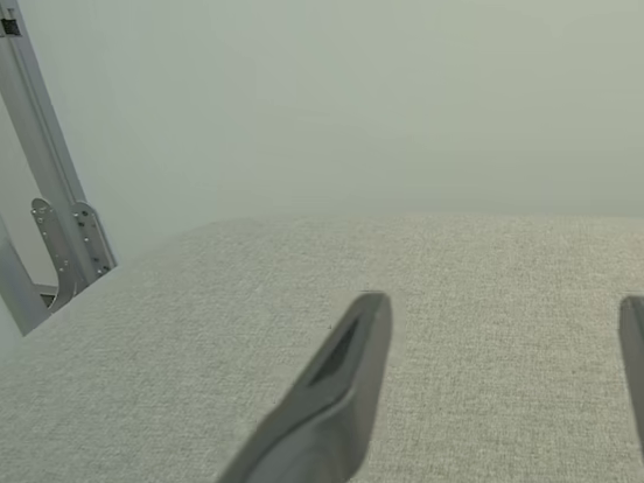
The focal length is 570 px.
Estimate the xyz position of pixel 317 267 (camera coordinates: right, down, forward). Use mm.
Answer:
(-1, 18, 410)

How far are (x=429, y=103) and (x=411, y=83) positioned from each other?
33 mm

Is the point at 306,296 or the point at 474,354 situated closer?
the point at 474,354

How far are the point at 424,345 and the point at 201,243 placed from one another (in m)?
0.250

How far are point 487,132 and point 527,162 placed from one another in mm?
67

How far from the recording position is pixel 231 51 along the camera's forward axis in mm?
801

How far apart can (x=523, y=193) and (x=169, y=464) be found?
0.598 meters

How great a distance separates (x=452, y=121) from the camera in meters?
0.732

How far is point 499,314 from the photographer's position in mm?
316

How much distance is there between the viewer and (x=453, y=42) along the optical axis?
0.688 metres

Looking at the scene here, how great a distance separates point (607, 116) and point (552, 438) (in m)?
0.549

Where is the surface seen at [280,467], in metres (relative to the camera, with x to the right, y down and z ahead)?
(-0.005, 0.028, 0.072)

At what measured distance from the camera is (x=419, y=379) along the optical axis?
0.282 m

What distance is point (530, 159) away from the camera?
0.714 meters

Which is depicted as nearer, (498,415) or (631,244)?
(498,415)

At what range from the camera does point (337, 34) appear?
0.738 metres

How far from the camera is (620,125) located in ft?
2.140

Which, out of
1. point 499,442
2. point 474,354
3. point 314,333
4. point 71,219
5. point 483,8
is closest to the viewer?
point 499,442

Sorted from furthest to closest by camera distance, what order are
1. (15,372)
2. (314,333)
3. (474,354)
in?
1. (15,372)
2. (314,333)
3. (474,354)

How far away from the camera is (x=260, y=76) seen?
31.54 inches

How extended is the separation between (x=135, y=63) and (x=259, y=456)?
860 mm

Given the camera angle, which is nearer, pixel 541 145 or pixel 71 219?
pixel 541 145

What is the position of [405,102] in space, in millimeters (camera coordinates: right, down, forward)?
(108, -181, 744)
